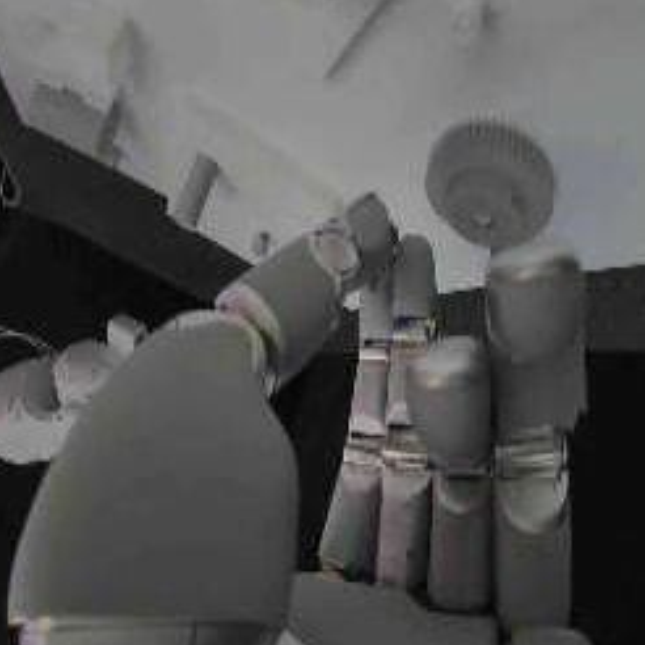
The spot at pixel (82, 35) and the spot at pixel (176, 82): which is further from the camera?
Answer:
The spot at pixel (176, 82)
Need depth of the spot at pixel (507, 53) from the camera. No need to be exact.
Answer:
109 mm
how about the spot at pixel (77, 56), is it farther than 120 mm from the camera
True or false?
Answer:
True
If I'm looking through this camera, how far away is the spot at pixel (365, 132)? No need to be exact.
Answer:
174 mm
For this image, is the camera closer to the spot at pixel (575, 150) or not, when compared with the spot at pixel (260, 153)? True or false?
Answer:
True
